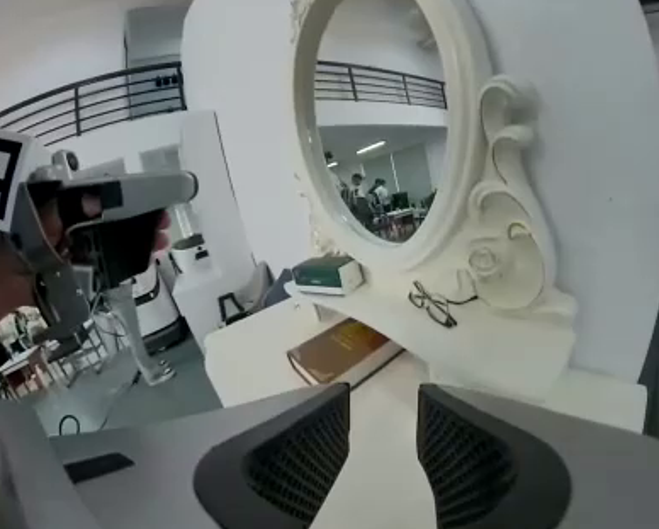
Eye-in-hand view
<question>I'm trying to figure out if pixel column 153, row 330 or the bare tabletop @ column 362, row 414 is closer to the camera. Which?
(A) pixel column 153, row 330 (B) the bare tabletop @ column 362, row 414</question>
<answer>(B)</answer>
<question>How far into the scene is the table @ column 255, row 335, counting from the camera?
(A) 362.9 cm (B) 75.8 cm (C) 165.8 cm</question>
<answer>(B)</answer>
<question>From this vantage point, how far off is pixel column 612, row 318?
(A) 3.0 cm (B) 20.5 cm (C) 10.8 cm (D) 5.7 cm</question>
<answer>(B)</answer>
<question>From where the camera sits, does pixel column 552, row 247 lie nearer than pixel column 583, row 128?
(A) No (B) Yes</question>
<answer>(A)</answer>
